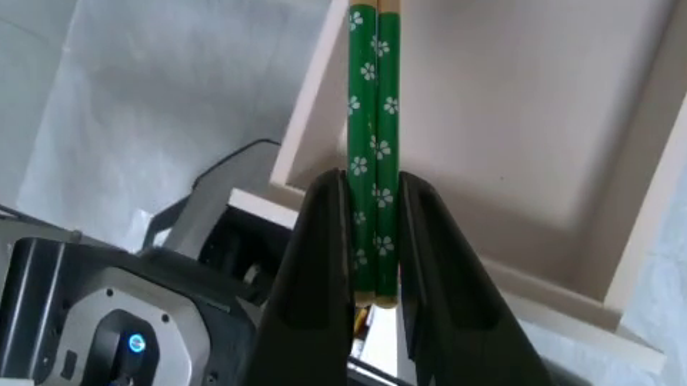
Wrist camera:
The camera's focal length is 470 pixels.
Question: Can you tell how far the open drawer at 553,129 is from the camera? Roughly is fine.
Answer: 56 centimetres

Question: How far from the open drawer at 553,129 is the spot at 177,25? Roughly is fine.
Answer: 89 centimetres

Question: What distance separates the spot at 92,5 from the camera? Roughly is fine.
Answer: 115 centimetres

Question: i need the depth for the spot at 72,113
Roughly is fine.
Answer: 119 centimetres

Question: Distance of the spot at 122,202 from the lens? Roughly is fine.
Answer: 118 centimetres

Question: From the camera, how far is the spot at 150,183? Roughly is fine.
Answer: 115 centimetres

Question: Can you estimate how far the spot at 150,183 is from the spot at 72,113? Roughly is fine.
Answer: 29 centimetres

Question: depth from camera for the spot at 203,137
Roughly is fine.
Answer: 109 centimetres

